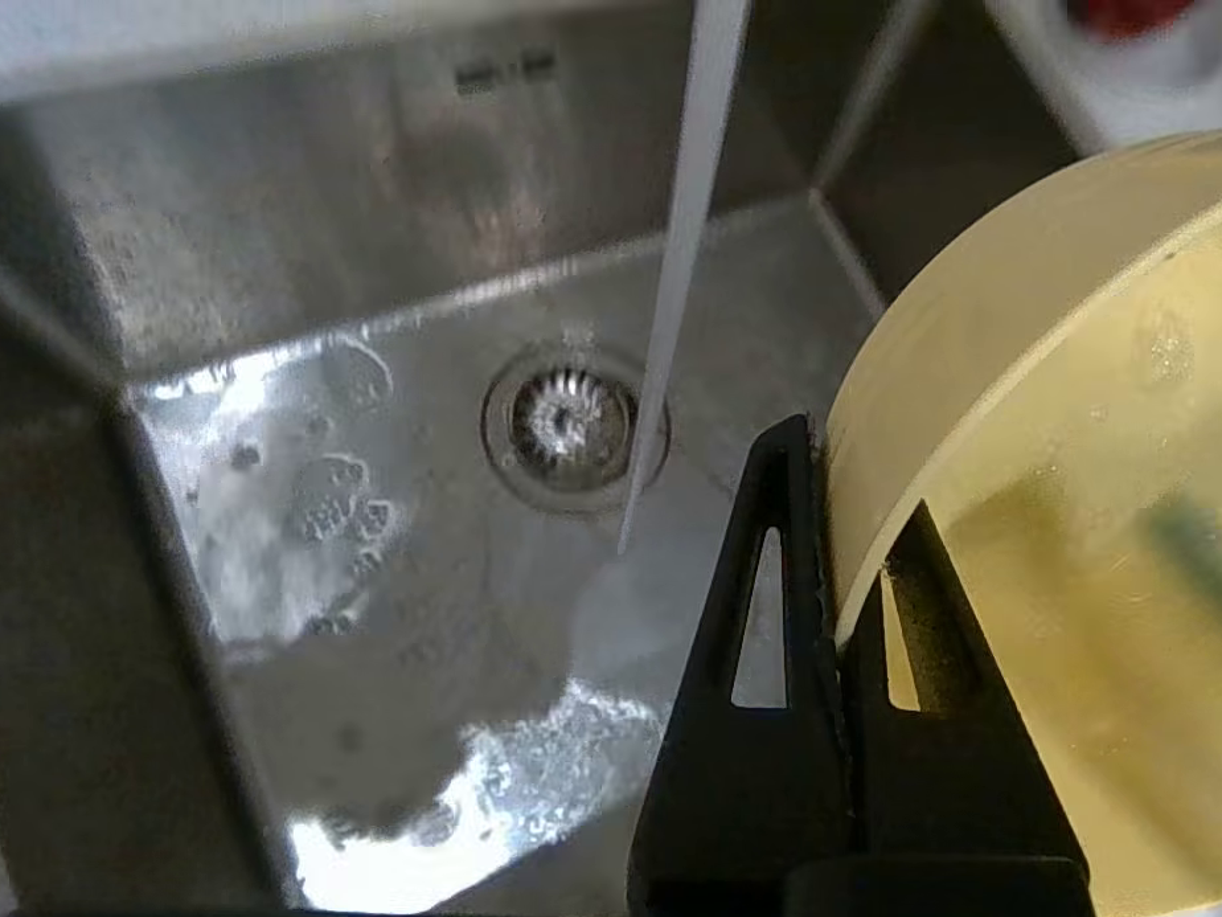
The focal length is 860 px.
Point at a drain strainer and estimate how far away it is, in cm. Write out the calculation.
Position in the image: (561, 412)
Edge pixels: (551, 511), (566, 344)
Size in pixels = √((566 − 551)² + (511 − 344)²) = 168 px
Physical size ≈ 11.1 cm
Distance from the camera = focal length × physical size ÷ size in pixels = 860 × 11.1 ÷ 168 = 56.8 cm
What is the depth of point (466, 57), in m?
0.394
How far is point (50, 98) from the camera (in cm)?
33.0
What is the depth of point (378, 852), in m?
0.455
